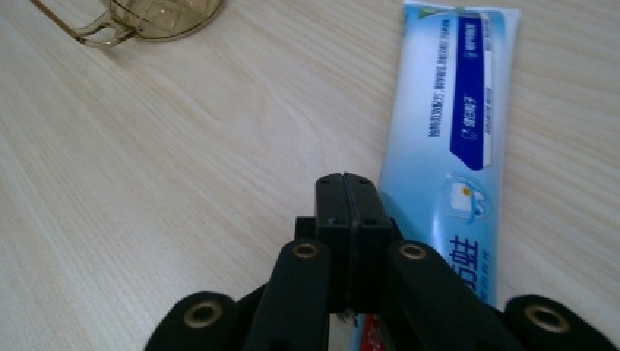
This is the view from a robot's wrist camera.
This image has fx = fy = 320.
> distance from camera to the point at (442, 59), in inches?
Estimated at 5.3 inches.
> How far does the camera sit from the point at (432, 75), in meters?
About 0.134 meters from the camera.
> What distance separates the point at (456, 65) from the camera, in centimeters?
About 13.3 centimeters from the camera.
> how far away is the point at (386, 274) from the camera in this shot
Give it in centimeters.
Estimated at 7.0 centimeters.
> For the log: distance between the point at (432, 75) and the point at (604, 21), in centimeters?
approx 11.0 centimeters
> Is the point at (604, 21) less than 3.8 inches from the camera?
No
